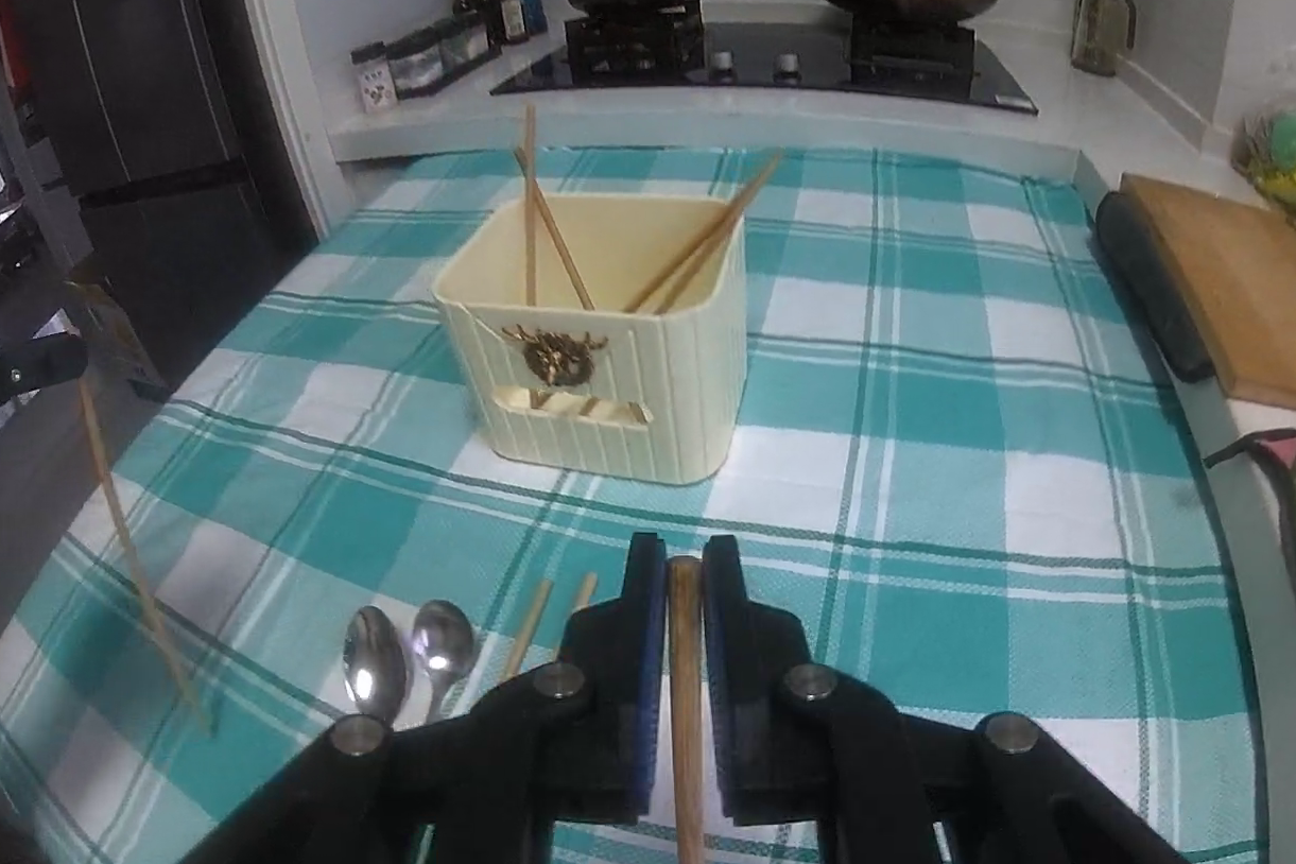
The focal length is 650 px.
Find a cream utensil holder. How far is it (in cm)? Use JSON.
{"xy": [664, 379], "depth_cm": 33.1}
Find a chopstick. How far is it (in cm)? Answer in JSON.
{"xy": [162, 638], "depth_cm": 30.4}
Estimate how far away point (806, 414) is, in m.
0.421
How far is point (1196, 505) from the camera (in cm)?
32.5
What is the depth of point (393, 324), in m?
0.541
